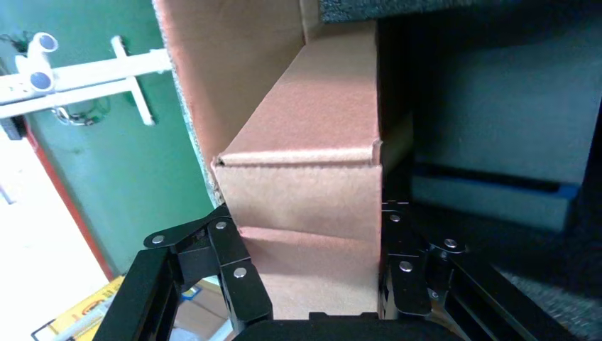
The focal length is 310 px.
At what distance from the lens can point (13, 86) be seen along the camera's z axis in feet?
1.83

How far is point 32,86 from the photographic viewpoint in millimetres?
558

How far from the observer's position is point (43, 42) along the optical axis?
543mm
